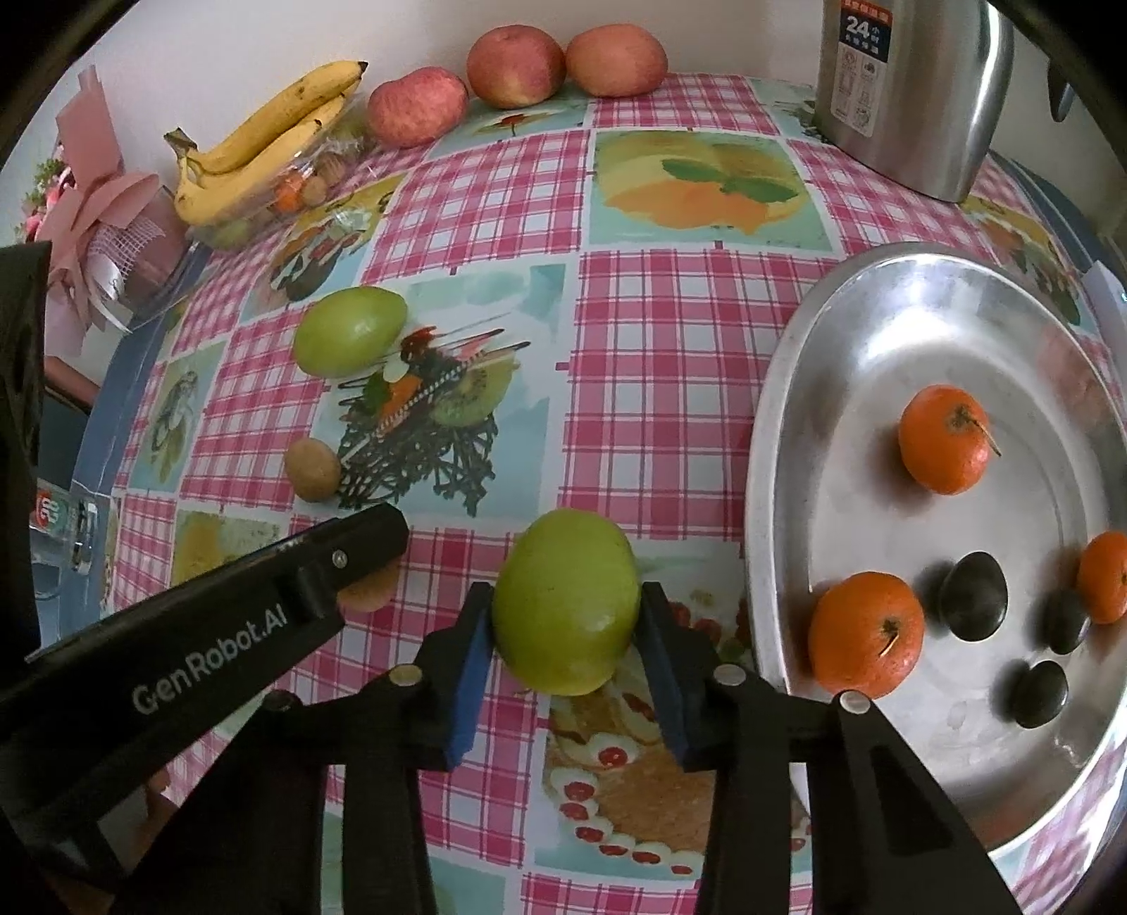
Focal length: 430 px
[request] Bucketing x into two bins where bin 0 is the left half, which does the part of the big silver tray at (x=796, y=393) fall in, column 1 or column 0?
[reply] Column 1.
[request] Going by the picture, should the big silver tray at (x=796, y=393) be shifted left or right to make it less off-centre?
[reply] Left.
